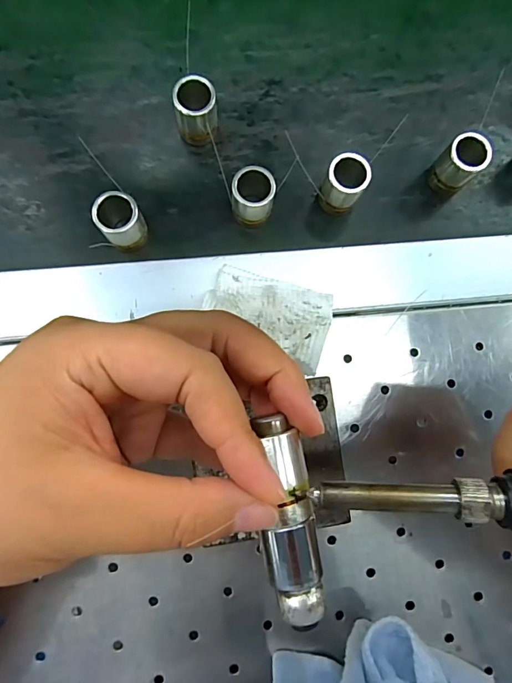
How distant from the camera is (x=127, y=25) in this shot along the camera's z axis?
261mm

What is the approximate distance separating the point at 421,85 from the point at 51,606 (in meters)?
0.376

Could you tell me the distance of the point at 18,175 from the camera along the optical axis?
24.9 centimetres

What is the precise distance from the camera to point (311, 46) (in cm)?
26.6

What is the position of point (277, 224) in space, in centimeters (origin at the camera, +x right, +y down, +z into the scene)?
(1.3, -7.1, 25.4)

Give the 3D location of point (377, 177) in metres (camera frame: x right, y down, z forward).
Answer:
(0.076, -0.102, 0.262)

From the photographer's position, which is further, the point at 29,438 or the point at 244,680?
the point at 244,680

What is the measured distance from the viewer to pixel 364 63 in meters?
0.267

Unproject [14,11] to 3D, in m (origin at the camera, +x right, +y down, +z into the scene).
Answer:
(-0.150, -0.204, 0.259)

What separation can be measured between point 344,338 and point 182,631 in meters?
0.622

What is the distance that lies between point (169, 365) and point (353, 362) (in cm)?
70.0

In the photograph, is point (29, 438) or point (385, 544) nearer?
point (29, 438)

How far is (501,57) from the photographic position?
27.3 centimetres

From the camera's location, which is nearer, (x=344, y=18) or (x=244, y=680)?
(x=244, y=680)

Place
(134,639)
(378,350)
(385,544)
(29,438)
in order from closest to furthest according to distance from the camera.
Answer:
(29,438) < (134,639) < (385,544) < (378,350)

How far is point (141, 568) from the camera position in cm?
22.6

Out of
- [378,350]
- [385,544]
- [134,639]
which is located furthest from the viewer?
[378,350]

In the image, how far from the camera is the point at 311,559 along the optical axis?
14.0 cm

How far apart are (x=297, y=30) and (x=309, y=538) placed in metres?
0.293

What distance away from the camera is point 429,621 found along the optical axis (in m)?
0.233

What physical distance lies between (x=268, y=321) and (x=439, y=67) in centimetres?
20.1

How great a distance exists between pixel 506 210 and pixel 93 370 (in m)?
0.268

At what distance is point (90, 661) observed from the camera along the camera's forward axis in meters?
0.220
